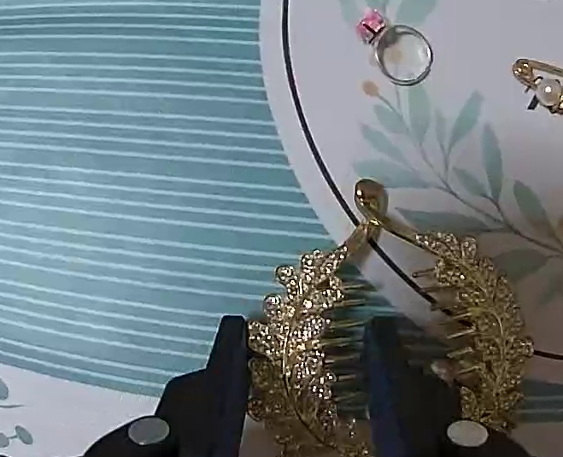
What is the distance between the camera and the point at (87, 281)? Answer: 13.4 cm
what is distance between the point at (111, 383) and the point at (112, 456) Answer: 6.2 cm
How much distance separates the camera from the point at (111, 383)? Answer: 13.2 cm
